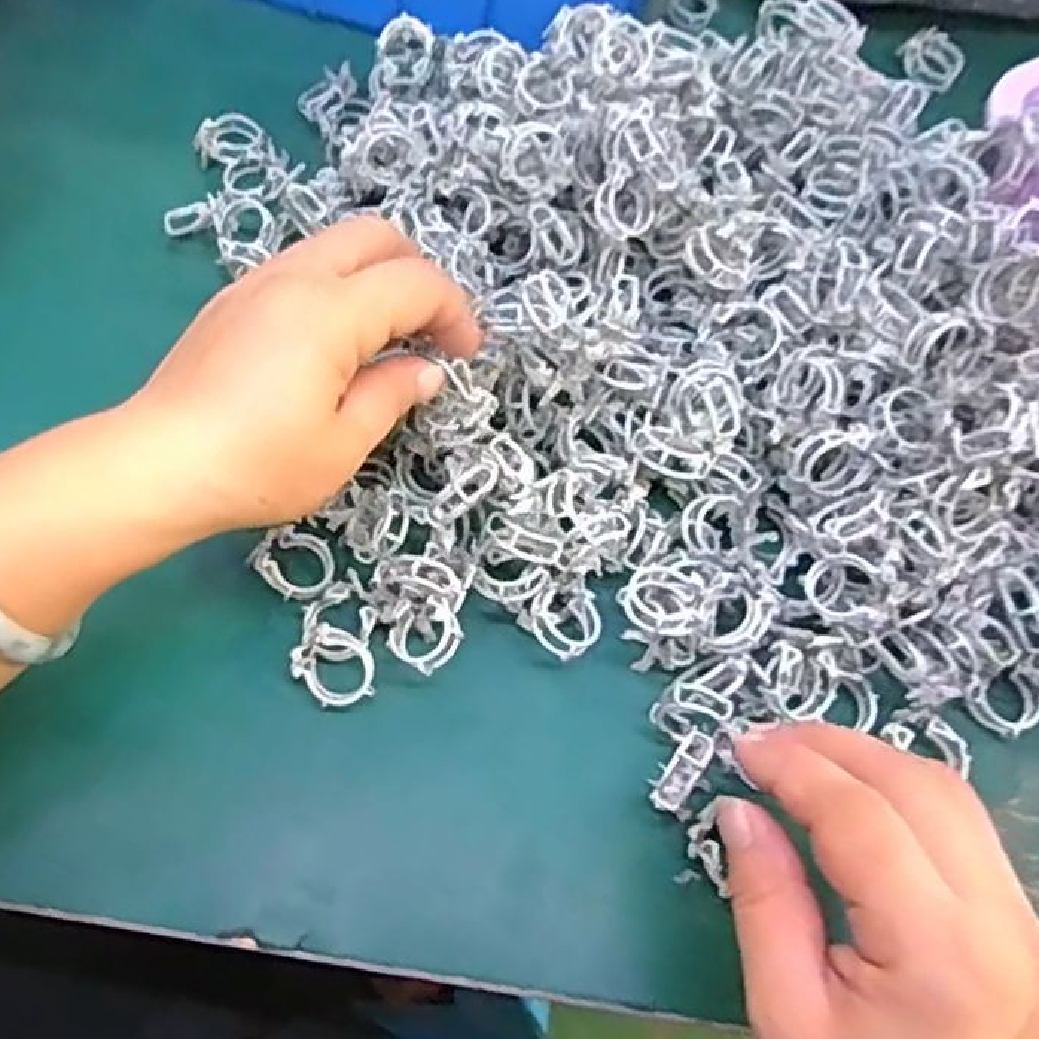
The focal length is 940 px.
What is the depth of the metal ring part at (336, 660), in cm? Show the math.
Edges: (329, 622), (329, 709)
Real size ≈ 3.1 cm
Apparent size = 709 - 622 = 87 px
Depth = focal length × real size / apparent size = 940 × 3.1 / 87 = 33.5 cm
